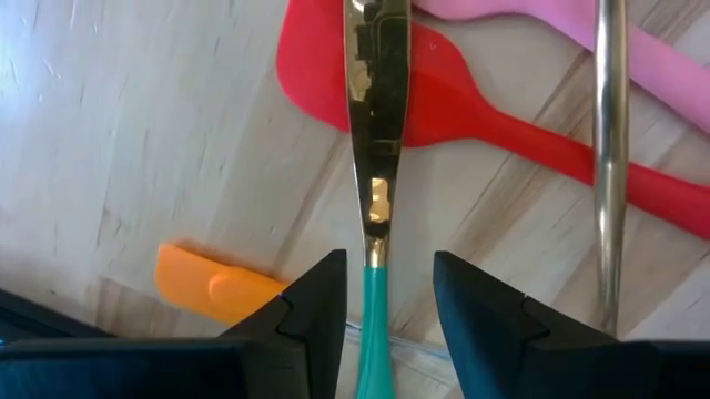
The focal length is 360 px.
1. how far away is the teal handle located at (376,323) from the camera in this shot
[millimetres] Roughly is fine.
149 mm.
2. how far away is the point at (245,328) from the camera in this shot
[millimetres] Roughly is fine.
62 mm.
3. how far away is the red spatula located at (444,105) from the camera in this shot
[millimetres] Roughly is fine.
115 mm.
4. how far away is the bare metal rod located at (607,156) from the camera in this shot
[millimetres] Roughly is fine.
115 mm.
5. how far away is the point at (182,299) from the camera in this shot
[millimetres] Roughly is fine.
157 mm.
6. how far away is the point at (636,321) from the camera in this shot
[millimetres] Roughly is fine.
145 mm.
